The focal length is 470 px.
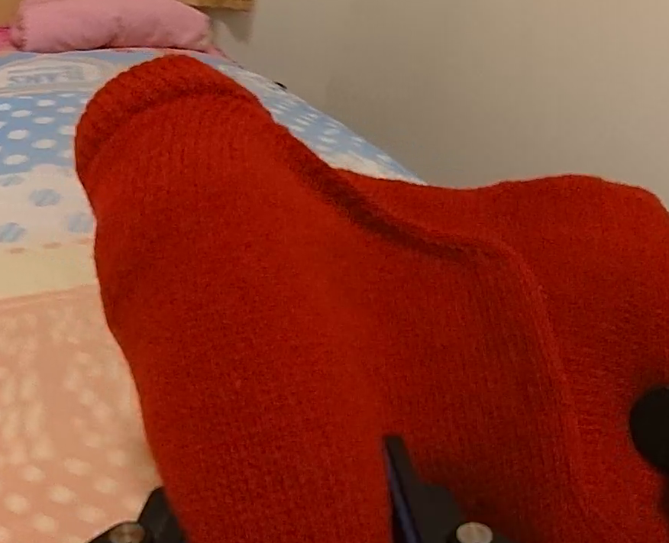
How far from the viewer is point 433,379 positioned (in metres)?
0.108

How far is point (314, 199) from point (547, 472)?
3.47 inches

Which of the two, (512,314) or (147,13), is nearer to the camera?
(512,314)

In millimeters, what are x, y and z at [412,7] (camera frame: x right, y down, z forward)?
(324, -1067, 1653)

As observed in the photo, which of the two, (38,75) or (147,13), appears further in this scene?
(147,13)

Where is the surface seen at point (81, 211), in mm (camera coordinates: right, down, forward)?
(-239, -64, 400)

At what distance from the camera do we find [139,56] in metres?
1.022

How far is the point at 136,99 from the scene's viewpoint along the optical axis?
0.384ft

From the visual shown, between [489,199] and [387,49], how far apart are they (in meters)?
1.898

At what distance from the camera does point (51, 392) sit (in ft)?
0.768

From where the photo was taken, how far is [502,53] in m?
1.396

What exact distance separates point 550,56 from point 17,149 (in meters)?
1.427

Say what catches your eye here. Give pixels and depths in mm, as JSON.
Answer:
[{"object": "red knit garment", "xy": [351, 342], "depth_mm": 103}]

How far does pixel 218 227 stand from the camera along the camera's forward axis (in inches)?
3.83

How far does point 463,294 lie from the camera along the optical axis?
0.380 ft

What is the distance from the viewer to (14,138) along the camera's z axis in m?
0.511

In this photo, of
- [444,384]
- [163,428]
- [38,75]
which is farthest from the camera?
[38,75]

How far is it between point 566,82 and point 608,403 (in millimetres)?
1447
